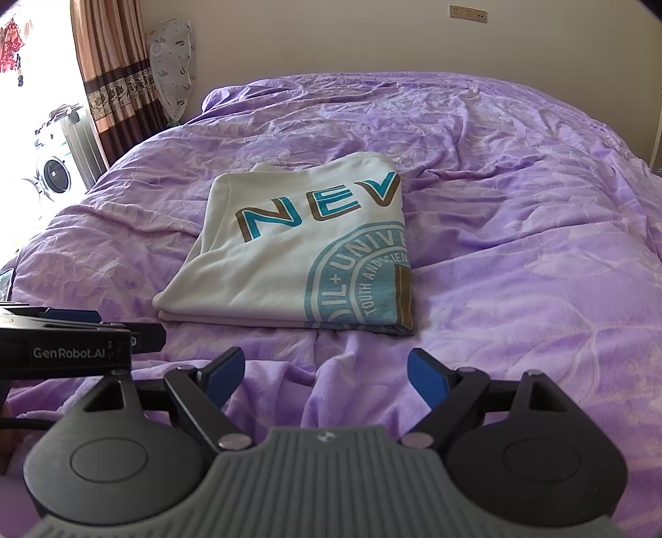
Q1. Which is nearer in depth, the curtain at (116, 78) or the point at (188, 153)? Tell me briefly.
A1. Closer: the point at (188, 153)

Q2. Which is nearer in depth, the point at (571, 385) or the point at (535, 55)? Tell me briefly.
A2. Closer: the point at (571, 385)

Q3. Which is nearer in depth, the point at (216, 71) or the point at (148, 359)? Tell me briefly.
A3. Closer: the point at (148, 359)

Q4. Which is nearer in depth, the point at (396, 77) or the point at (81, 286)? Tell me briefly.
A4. Closer: the point at (81, 286)

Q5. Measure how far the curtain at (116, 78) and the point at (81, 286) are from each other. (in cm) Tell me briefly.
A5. approx 171.0 centimetres

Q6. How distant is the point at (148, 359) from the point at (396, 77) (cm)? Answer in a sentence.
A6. It's about 126.5 centimetres.

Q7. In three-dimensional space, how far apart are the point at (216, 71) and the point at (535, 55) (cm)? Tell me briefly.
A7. Around 221.0 centimetres.

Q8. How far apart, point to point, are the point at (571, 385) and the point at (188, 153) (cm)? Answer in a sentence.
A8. They're about 70.0 centimetres apart.

